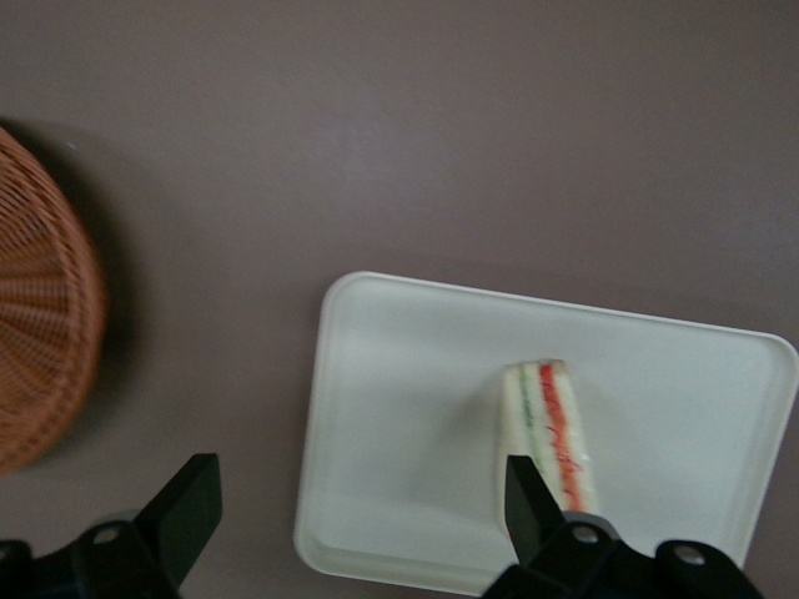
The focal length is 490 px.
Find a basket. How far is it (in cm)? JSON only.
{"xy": [44, 312], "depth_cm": 37.7}
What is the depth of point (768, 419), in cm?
39.1
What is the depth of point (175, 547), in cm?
11.8
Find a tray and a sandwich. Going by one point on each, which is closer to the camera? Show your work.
Tray: at (401, 411), depth ≈ 39.9 cm
Sandwich: at (554, 424), depth ≈ 35.6 cm
Depths: 35.6 < 39.9
Closer: sandwich
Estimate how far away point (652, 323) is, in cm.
38.1
